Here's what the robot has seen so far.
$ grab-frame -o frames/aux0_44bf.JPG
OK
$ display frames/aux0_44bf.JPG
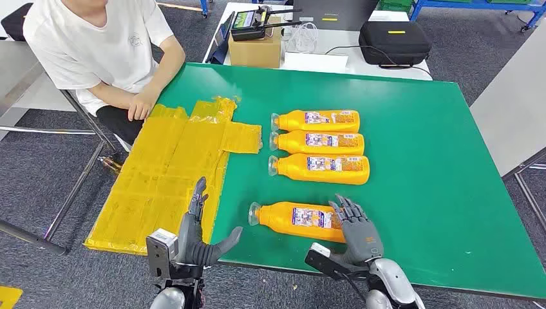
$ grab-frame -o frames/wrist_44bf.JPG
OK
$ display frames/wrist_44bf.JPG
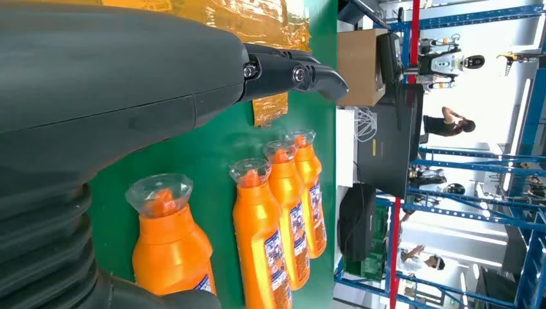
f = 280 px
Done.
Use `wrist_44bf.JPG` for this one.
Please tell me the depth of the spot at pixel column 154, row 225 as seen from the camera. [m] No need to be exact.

0.26

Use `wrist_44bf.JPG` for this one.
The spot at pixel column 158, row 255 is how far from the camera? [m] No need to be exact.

0.27

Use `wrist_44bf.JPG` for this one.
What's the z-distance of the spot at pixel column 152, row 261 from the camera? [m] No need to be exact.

0.27

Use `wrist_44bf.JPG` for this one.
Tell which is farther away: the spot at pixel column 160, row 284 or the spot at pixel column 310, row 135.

spot at pixel column 310, row 135

